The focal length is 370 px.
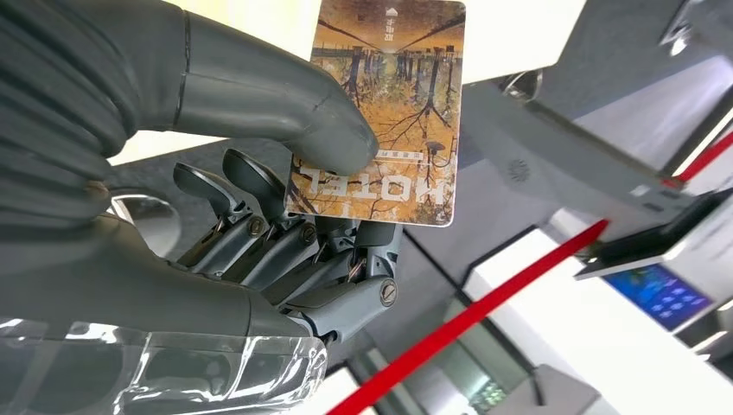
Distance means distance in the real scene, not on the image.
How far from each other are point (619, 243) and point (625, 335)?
7.294ft

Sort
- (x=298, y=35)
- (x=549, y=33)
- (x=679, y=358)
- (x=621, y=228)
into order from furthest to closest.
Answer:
(x=679, y=358) > (x=621, y=228) > (x=549, y=33) > (x=298, y=35)

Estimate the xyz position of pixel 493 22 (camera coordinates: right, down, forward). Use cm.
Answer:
(14.3, -21.6, 41.8)

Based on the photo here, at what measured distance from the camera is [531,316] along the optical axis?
2907 mm

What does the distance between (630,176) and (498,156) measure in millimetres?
436

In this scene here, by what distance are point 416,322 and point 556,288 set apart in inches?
51.73

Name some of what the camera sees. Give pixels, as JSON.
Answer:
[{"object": "brown picture card printed HOTEL", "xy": [387, 109]}]

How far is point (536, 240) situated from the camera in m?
3.661

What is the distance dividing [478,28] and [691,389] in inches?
133.10

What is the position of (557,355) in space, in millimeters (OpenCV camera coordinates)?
(1428, 1071, 2759)

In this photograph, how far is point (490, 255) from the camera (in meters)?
3.561

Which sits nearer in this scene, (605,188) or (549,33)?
(549,33)

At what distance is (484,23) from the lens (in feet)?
1.351

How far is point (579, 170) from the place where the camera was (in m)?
1.230

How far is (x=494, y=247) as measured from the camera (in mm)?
3572

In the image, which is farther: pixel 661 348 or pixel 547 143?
pixel 661 348

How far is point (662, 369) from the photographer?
104.79 inches

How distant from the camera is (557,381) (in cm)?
124.1
